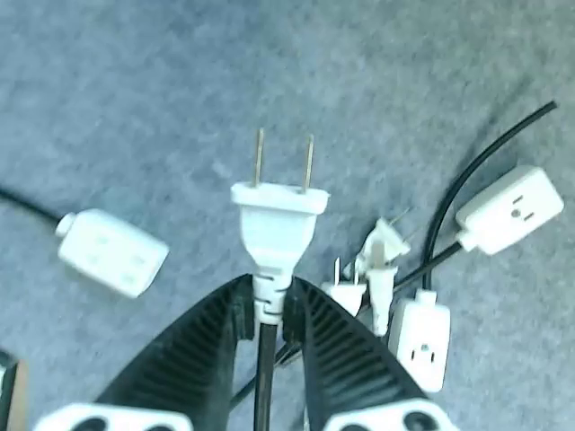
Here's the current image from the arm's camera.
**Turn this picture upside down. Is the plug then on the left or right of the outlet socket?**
Left.

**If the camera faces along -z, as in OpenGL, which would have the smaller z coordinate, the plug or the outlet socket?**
The outlet socket.

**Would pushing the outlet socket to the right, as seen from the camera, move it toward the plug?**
Yes.

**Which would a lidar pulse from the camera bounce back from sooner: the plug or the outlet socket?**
The plug.

